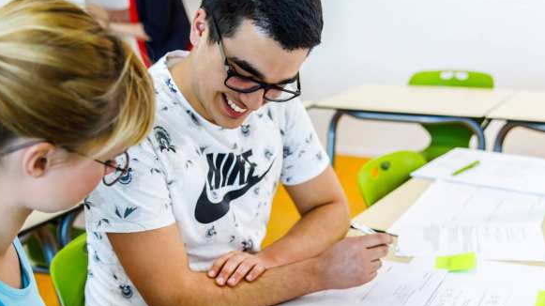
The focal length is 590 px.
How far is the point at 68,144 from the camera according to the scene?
0.72m

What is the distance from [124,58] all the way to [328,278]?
57cm

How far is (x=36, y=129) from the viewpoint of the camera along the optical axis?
695 mm

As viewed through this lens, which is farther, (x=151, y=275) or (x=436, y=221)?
(x=436, y=221)

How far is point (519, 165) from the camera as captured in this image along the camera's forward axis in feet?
5.94

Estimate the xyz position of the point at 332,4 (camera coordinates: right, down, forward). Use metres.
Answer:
(0.44, -1.09, 4.34)

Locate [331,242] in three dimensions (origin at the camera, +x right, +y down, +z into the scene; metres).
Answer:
(0.14, 0.21, 1.41)

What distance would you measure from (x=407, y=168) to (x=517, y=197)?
1.26 ft

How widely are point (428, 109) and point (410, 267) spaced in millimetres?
1623

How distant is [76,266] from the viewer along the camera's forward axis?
1.21m

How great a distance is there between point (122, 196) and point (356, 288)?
47cm

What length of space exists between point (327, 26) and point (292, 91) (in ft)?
11.0

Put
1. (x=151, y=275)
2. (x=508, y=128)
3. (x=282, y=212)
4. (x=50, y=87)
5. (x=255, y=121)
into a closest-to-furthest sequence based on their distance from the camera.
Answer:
(x=50, y=87)
(x=151, y=275)
(x=255, y=121)
(x=508, y=128)
(x=282, y=212)

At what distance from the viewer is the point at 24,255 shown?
958 mm

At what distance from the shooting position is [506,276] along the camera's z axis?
3.78 ft

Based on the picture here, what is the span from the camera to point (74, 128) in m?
0.72

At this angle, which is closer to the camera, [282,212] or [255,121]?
[255,121]

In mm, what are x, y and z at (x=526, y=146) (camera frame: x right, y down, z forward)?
(1700, -41, 3970)

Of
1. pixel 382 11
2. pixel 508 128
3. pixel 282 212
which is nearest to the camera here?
pixel 508 128

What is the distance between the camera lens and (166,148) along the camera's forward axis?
116 cm

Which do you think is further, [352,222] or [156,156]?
[352,222]

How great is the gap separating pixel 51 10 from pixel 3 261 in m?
0.39

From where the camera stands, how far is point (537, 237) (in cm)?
134
